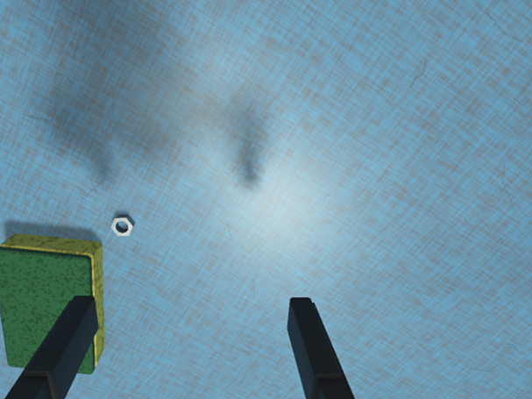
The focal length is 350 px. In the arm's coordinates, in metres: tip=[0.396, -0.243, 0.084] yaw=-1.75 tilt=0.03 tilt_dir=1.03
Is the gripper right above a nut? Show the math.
Nut: at (120, 230)
Spot straight below the gripper: (206, 223)
Gap right in the image ≈ -0.058 m
Gap up in the image ≈ -0.004 m
Image right, in the arm's axes = (cos(yaw), sin(yaw)) = (cos(-1.75), sin(-1.75)) = (-0.178, -0.984)
Image up, in the arm's axes = (-sin(yaw), cos(yaw)) = (0.984, -0.178)
Move = gap right × image right + gap up × image up = -0.058 × (-0.178, -0.984) + (-0.004) × (0.984, -0.178) = (0.006, 0.058) m
New position = tip + move = (0.396, -0.243) + (0.006, 0.058) = (0.402, -0.185) m
Length of the move = √(0.006² + 0.058²) = 0.058 m
Lined up (within 0.02 m)? 0.058 ≥ 0.02, so no
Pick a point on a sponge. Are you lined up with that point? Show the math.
Sponge: at (45, 290)
Spot straight below the gripper: (206, 223)
Gap right in the image ≈ -0.103 m
Gap up in the image ≈ -0.038 m
Image right, in the arm's axes = (cos(yaw), sin(yaw)) = (cos(-1.75), sin(-1.75)) = (-0.178, -0.984)
Image up, in the arm's axes = (-sin(yaw), cos(yaw)) = (0.984, -0.178)
Move = gap right × image right + gap up × image up = -0.103 × (-0.178, -0.984) + (-0.038) × (0.984, -0.178) = (-0.019, 0.108) m
New position = tip + move = (0.396, -0.243) + (-0.019, 0.108) = (0.377, -0.135) m
Length of the move = √((-0.019)² + 0.108²) = 0.110 m
Lined up (within 0.02 m)? 0.110 ≥ 0.02, so no
